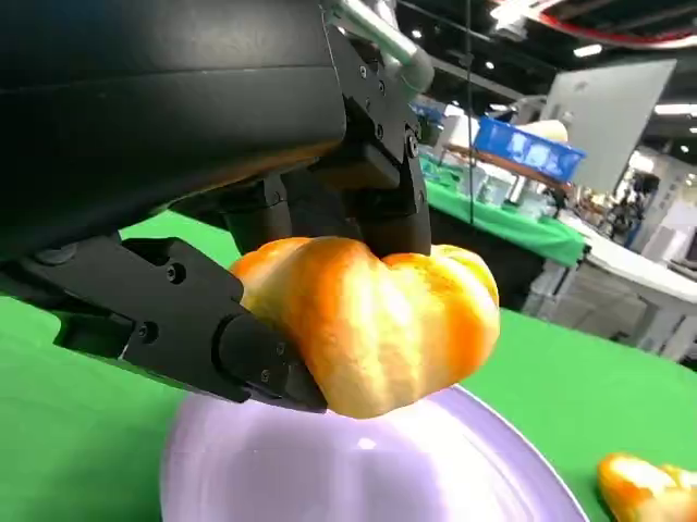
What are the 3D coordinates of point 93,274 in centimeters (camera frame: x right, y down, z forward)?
(-4.4, 0.2, 7.2)

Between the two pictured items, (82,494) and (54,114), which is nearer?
(54,114)

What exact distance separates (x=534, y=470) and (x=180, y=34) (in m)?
0.254

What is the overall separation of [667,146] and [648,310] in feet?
15.683

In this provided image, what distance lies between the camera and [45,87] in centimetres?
5.1

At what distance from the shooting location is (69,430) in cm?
18.2

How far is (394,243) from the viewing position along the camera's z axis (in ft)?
0.477

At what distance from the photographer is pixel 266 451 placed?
20.2 cm

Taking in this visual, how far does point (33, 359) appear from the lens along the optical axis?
21.3cm

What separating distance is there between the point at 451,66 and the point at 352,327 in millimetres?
5881

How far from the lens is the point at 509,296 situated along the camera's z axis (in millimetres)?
937

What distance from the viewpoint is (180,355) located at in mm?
85

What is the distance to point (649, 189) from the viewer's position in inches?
195.64

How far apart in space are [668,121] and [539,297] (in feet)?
16.513

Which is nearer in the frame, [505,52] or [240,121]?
[240,121]

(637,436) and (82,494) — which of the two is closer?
(82,494)

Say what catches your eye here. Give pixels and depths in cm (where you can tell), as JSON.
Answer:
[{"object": "blue crate", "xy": [533, 148], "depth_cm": 91.6}, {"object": "bread", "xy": [370, 320]}, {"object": "plate", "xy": [457, 479], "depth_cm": 22.7}]

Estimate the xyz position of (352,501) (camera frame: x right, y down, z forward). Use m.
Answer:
(-0.001, 0.109, 0.193)
